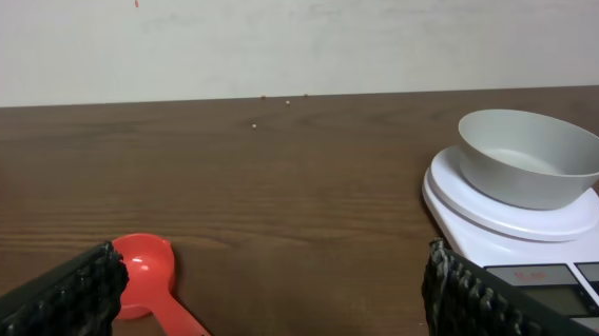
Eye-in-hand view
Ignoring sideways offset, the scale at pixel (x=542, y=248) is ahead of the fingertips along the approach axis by 142mm.
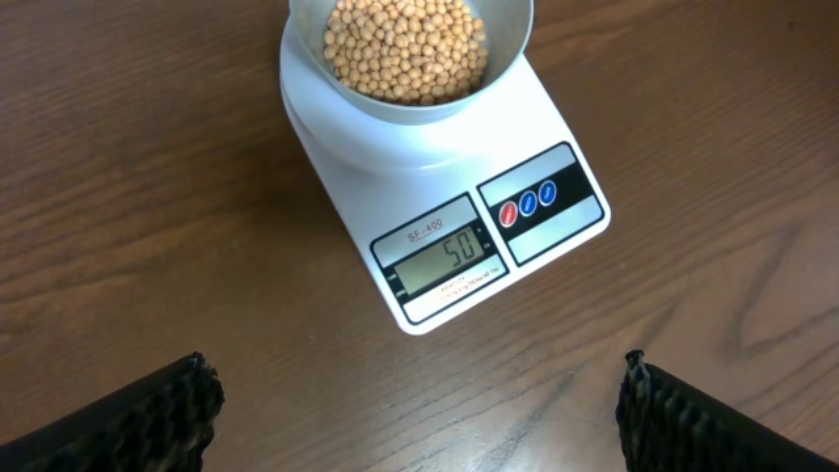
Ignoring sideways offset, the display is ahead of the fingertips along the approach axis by 152mm.
